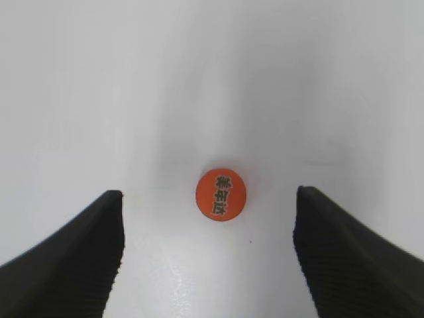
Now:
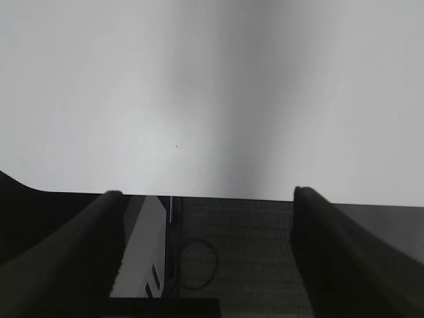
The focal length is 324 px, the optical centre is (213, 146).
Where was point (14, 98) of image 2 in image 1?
out of view
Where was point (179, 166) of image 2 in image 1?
out of view
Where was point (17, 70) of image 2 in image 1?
out of view
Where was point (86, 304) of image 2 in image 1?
on the gripper
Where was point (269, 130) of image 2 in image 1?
out of view
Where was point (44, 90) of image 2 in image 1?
out of view
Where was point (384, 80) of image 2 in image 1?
out of view
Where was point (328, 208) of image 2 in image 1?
on the gripper
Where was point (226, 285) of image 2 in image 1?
out of view
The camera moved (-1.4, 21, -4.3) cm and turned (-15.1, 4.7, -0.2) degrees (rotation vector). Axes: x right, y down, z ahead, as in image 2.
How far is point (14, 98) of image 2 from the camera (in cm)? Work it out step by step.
In image 1: out of view, so can't triangulate
Estimated depth ≈ 26.2 cm
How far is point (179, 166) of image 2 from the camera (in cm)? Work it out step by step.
In image 1: out of view, so can't triangulate
Estimated depth ≈ 27.9 cm
